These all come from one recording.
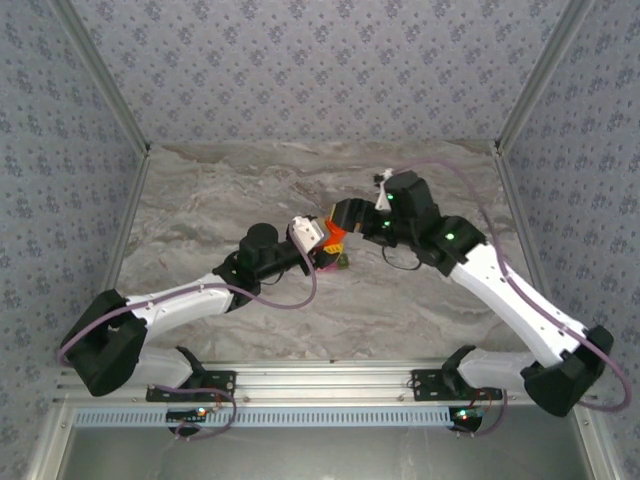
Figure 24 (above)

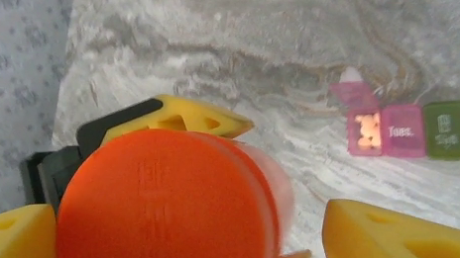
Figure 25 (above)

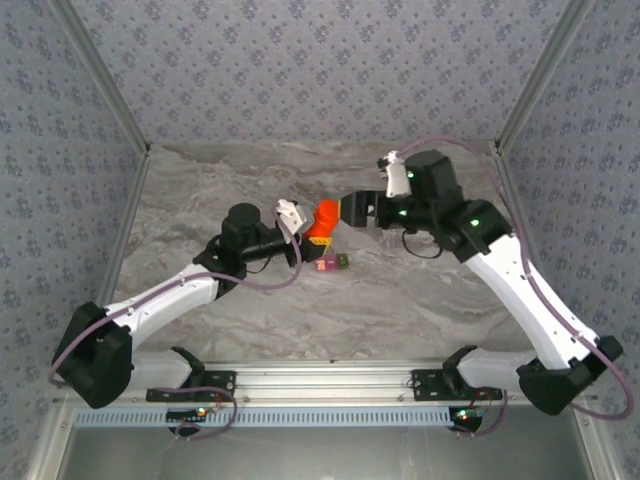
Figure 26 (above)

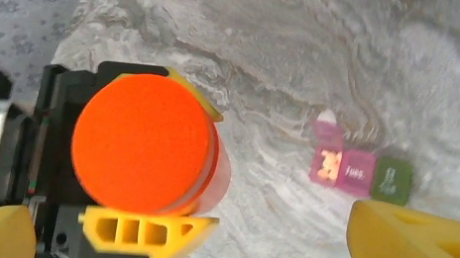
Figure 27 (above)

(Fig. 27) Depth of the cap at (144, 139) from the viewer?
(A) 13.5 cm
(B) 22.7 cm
(A) 13.5 cm
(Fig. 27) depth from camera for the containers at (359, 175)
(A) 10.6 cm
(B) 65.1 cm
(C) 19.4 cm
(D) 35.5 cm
(D) 35.5 cm
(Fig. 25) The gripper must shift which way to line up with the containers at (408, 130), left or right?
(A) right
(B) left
(A) right
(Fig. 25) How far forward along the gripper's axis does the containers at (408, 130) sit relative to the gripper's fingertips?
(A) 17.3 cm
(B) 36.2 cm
(A) 17.3 cm
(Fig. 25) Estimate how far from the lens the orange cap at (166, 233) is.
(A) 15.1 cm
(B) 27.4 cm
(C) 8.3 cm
(C) 8.3 cm
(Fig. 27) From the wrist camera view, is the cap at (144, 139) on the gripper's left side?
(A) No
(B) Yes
(B) Yes
